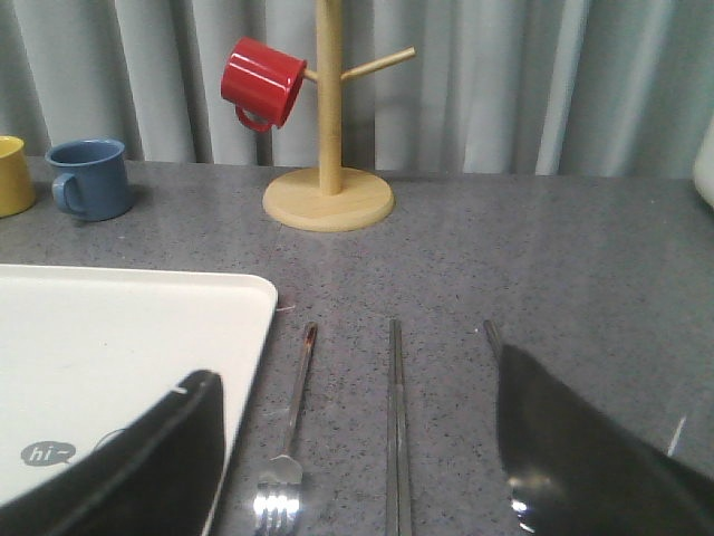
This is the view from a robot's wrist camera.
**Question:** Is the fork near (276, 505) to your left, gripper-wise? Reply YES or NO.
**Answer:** YES

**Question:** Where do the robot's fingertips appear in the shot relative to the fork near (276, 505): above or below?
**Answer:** The robot's fingertips appear above the fork near (276, 505) in the shot.

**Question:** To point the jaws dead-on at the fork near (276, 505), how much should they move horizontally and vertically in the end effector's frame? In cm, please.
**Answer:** The gripper should go 4.7 cm left and 16.5 cm down.

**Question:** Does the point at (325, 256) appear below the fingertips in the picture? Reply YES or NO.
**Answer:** NO.

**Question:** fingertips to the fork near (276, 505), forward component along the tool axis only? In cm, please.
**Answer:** Estimated 13.9 cm.

